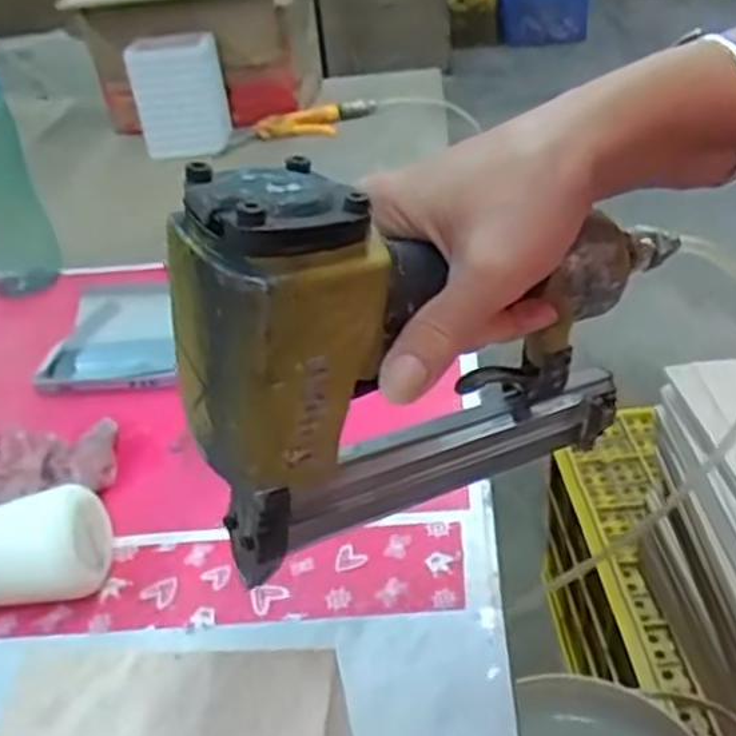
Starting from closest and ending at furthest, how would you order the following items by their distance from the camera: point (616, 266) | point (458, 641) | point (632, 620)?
point (616, 266) → point (458, 641) → point (632, 620)

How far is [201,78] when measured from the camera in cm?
119.7

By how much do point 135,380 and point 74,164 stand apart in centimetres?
65.9

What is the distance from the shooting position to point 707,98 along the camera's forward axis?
31.3cm

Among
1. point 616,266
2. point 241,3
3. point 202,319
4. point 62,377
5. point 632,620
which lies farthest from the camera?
point 241,3

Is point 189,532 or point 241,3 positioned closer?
point 189,532

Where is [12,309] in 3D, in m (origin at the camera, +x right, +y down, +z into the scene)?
(-0.352, -0.059, 0.852)

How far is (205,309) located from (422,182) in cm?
9.5

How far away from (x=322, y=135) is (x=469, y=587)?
926 millimetres

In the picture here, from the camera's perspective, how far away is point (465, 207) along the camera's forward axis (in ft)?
0.954

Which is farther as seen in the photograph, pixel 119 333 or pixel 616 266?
pixel 119 333

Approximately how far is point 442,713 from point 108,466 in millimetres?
314

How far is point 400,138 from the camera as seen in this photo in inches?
51.35

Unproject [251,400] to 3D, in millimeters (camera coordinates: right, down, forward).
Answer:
(-36, 10, 265)

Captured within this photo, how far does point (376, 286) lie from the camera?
268 mm

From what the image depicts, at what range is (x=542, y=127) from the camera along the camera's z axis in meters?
0.300

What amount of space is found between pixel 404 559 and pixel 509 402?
0.151 meters

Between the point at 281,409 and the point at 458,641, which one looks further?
the point at 458,641

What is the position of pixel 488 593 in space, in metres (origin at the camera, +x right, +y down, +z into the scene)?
(0.068, 0.127, 0.465)

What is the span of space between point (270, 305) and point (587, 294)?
15.7 centimetres

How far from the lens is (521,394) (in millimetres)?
393

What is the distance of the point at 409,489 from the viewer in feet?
1.200

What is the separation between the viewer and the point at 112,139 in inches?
52.01
